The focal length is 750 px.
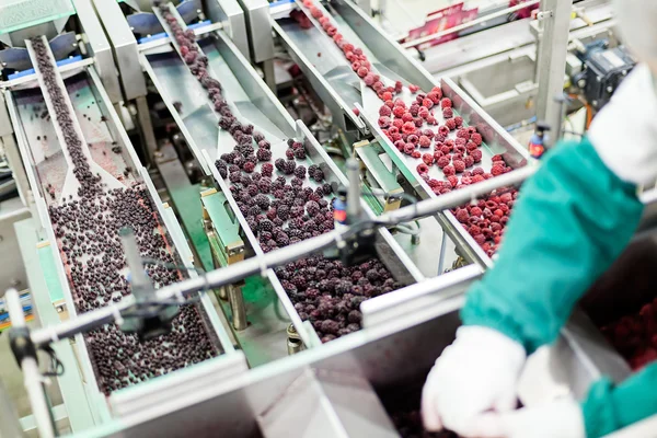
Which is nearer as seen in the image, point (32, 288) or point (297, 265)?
point (297, 265)

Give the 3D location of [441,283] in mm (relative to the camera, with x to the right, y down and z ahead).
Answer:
(259, 146, 1710)

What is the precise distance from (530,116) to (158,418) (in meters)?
3.06

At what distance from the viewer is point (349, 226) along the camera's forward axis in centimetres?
176

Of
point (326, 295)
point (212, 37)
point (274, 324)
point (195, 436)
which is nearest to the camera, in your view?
point (195, 436)

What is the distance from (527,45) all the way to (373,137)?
1228 mm

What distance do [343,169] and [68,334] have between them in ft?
6.99

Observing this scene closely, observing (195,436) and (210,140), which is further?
(210,140)

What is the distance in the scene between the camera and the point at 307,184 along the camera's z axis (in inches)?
117

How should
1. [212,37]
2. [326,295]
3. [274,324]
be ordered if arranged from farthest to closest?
1. [212,37]
2. [274,324]
3. [326,295]

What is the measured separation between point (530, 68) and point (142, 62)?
197 centimetres

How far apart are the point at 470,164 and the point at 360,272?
0.70 metres

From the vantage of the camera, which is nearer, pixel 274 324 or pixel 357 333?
pixel 357 333

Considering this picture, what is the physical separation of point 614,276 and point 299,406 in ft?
2.63

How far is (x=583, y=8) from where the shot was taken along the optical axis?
159 inches

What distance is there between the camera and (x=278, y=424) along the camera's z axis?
65.0 inches

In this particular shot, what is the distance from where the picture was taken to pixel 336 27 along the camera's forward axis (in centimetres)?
371

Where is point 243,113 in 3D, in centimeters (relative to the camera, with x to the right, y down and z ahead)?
(-38, -48, 338)

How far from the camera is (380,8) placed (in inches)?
153

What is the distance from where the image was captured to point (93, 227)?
287cm

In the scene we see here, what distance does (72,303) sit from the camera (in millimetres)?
2510

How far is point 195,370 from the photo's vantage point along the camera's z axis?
1552 millimetres

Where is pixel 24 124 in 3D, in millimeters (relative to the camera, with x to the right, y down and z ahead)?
(-1381, -431, 3406)
